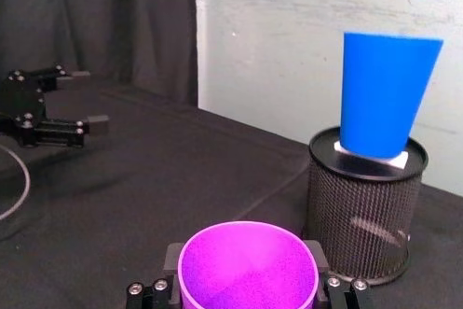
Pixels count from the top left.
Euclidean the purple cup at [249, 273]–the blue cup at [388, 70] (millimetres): 152
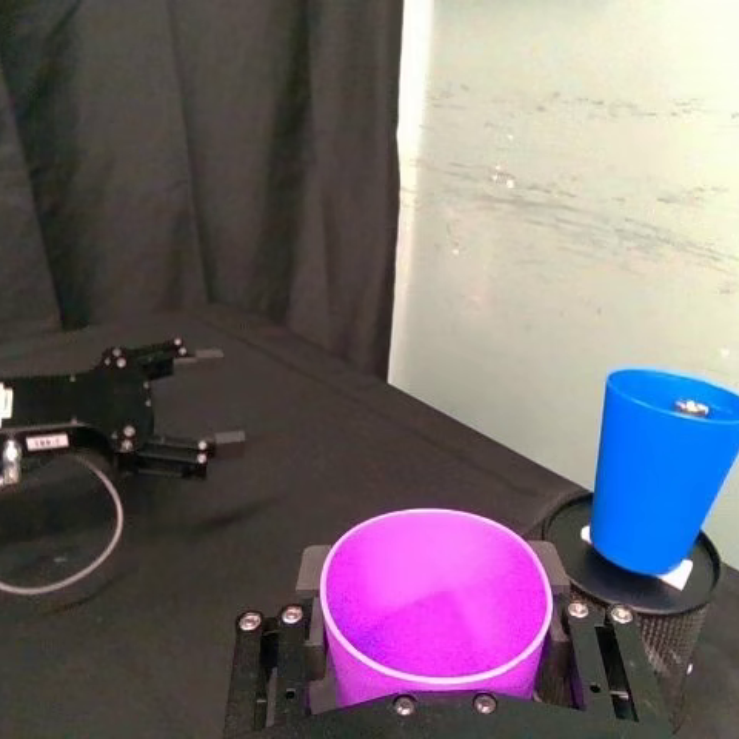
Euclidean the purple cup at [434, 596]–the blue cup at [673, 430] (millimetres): 136
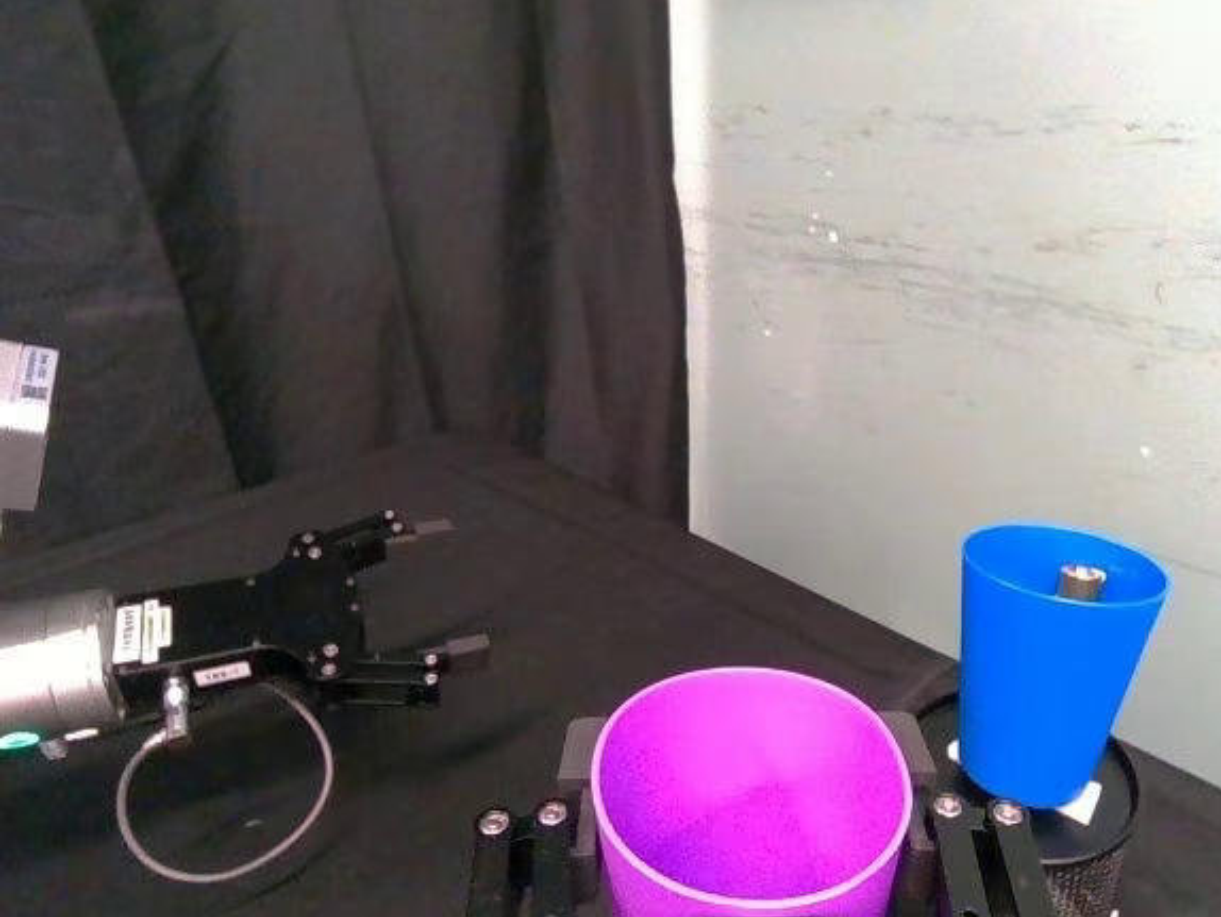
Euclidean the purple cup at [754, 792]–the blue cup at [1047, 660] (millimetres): 133
